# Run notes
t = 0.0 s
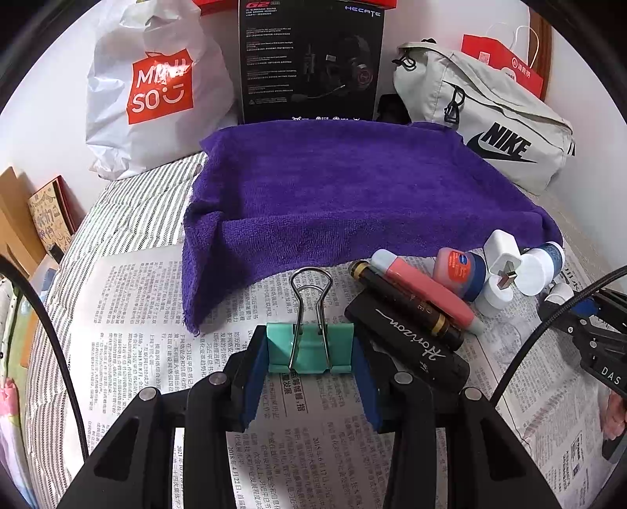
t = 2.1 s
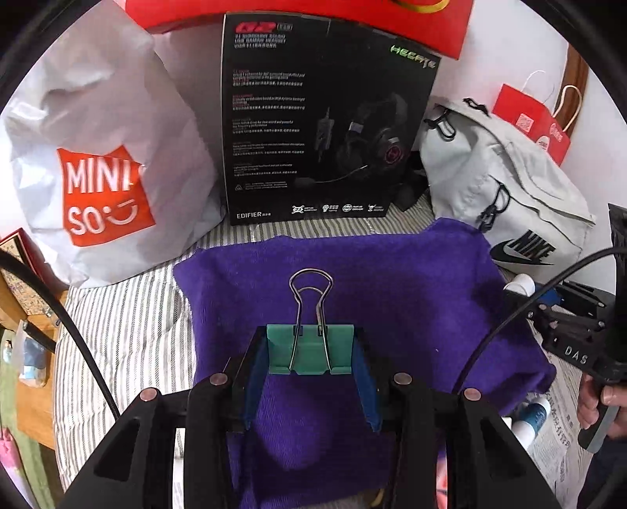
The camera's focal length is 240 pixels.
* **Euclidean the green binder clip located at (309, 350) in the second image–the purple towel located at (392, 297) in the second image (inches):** 5.9
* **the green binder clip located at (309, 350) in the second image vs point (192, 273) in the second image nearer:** green binder clip located at (309, 350) in the second image
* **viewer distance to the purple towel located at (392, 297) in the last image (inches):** 9.1
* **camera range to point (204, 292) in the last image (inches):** 6.9
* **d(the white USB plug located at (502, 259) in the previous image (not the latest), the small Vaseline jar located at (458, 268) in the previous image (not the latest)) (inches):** 2.2
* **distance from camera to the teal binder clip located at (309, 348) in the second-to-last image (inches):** 4.3
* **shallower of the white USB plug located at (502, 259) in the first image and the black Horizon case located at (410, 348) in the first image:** black Horizon case
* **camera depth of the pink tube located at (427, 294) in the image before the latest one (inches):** 5.3
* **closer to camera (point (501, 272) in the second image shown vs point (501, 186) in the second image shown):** point (501, 186) in the second image shown
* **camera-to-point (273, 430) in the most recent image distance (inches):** 5.8
